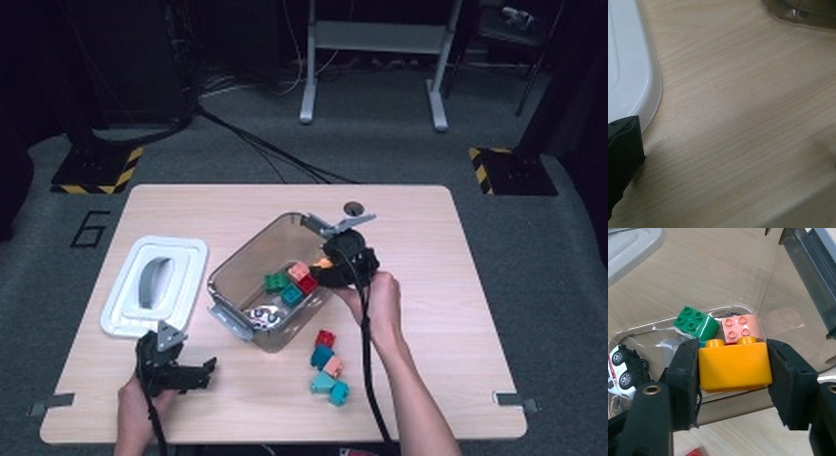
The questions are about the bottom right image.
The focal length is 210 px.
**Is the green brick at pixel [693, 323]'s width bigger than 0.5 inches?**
Yes

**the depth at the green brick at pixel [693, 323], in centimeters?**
24.3 centimeters

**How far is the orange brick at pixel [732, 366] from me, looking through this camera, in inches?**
3.7 inches

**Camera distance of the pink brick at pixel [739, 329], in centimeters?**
23.8 centimeters

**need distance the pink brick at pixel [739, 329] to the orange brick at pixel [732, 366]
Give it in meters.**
0.149 meters

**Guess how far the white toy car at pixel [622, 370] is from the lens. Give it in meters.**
0.202 meters

